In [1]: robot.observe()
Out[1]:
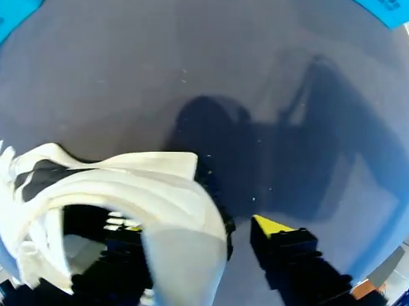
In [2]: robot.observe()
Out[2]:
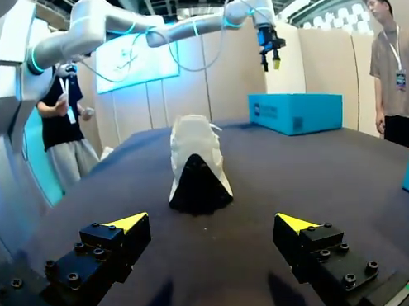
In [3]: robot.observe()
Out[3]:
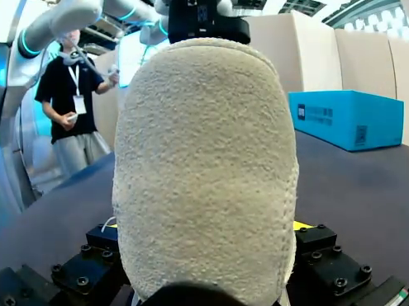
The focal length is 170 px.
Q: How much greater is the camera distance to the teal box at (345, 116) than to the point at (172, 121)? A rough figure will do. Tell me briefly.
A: By about 0.24 m.
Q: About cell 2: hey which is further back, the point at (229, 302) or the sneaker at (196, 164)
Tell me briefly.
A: That would be the sneaker at (196, 164).
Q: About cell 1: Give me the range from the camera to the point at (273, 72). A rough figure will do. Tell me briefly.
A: About 0.15 m from the camera.
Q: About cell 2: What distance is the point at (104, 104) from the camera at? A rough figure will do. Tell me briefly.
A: It's roughly 1.92 m from the lens.
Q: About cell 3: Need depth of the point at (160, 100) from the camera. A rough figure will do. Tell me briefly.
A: Around 0.06 m.
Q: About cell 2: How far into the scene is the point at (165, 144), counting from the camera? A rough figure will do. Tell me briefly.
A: 0.61 m.
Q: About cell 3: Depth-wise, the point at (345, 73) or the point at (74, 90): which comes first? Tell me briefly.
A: Pretty sure it's the point at (74, 90).
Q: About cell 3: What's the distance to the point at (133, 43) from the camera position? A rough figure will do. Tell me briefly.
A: The camera is 1.56 m from the point at (133, 43).
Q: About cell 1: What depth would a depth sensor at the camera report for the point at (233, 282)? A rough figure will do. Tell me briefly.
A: The camera is 0.17 m from the point at (233, 282).
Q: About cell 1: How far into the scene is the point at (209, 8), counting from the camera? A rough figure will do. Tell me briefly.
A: Roughly 0.13 m.
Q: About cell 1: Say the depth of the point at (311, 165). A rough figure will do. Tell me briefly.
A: 0.16 m.
